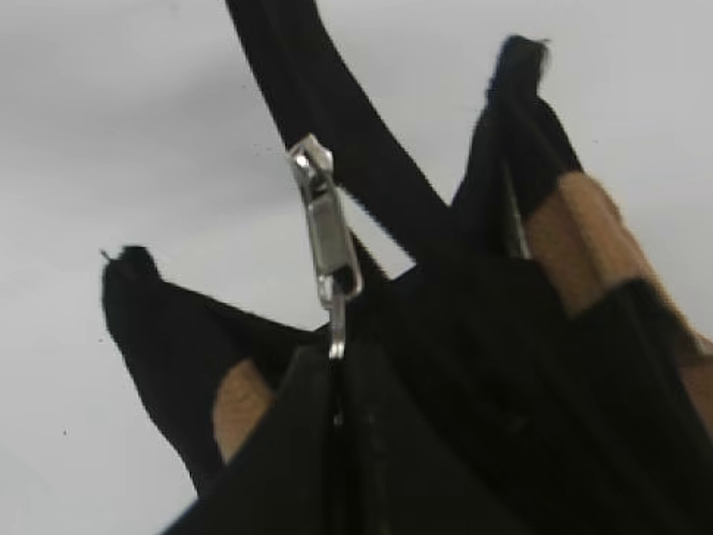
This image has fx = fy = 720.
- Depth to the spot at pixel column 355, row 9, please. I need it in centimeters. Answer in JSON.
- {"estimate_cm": 40.5}
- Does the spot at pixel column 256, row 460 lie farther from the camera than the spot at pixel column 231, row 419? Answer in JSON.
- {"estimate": false}
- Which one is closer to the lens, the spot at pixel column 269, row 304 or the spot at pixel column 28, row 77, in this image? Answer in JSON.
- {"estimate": "spot at pixel column 269, row 304"}
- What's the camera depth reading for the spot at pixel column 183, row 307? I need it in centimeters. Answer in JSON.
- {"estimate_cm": 15.2}
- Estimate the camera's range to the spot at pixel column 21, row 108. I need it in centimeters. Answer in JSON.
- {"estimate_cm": 40.0}
